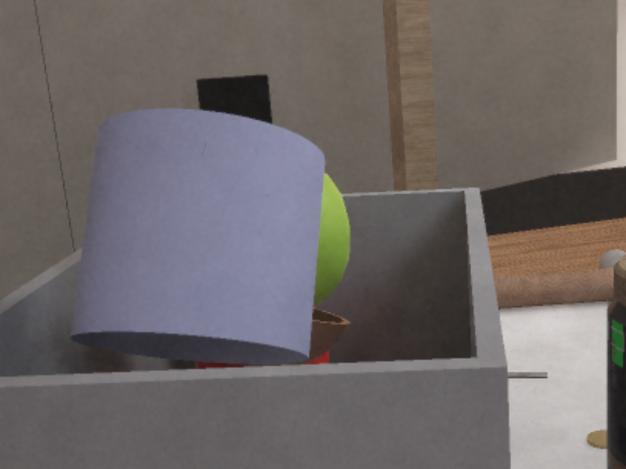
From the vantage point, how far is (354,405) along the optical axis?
0.29 metres

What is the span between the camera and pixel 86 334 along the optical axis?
1.146ft

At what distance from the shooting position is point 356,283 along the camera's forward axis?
585mm

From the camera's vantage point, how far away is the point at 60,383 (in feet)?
0.99

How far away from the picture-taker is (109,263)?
0.34 m

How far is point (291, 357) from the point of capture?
0.38 m

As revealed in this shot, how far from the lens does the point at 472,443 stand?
287 millimetres

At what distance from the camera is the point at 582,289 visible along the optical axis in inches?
27.68

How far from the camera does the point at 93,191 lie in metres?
0.37
